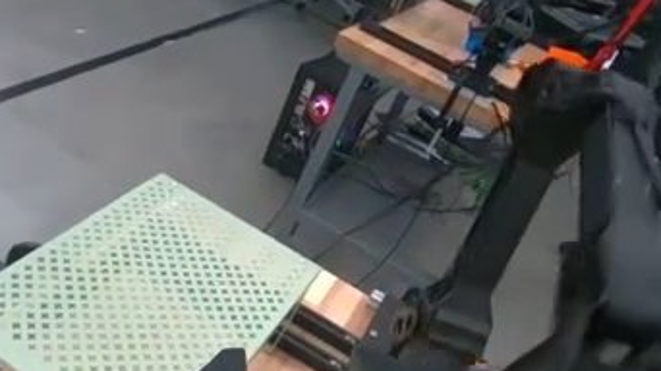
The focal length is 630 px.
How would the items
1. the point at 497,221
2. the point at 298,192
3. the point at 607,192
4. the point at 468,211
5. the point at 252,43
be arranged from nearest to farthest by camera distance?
the point at 607,192 < the point at 497,221 < the point at 298,192 < the point at 468,211 < the point at 252,43

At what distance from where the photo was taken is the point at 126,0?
12.762 feet

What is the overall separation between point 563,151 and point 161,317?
389 mm

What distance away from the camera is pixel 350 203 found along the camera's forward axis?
2.672 metres

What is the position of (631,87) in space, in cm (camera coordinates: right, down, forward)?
(24.1, -7.7, 55.3)

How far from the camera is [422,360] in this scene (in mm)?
660

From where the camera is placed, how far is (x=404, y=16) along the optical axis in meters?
2.288

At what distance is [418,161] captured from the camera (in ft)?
10.357

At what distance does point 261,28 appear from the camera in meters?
4.371

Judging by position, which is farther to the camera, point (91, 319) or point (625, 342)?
point (91, 319)

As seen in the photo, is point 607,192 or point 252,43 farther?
point 252,43

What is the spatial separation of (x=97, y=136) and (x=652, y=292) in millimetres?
2448

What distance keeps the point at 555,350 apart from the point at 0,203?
1.999m

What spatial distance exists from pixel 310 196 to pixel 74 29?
5.863 feet

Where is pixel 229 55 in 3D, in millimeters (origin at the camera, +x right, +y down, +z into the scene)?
(-612, -769, 3774)

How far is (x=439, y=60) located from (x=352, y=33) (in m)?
0.283

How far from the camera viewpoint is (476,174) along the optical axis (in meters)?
3.092

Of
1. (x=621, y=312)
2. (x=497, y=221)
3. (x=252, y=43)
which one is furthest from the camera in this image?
(x=252, y=43)

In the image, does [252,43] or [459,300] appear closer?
[459,300]

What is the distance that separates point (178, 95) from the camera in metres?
3.121

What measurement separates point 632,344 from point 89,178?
217.9cm

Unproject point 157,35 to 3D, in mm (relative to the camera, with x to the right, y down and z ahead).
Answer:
(-1007, -864, 3632)

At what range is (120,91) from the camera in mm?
2921
